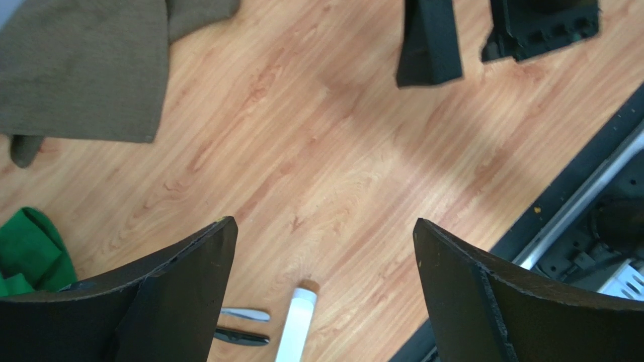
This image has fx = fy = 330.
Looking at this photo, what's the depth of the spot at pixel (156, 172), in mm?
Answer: 449
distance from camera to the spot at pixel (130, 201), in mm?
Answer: 450
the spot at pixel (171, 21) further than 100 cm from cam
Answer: no
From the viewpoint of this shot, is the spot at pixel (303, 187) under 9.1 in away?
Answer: no
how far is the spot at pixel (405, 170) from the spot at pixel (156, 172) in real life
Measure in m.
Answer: 0.338
